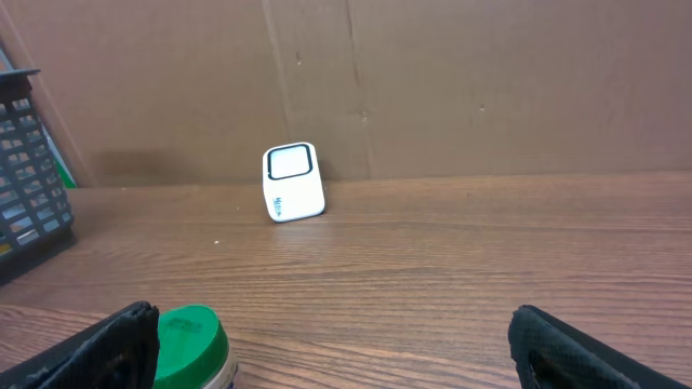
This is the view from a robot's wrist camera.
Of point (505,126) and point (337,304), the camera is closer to point (337,304).
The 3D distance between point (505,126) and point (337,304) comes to 39 cm.
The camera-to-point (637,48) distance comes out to 46 cm.
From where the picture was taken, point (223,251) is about 50 cm away.
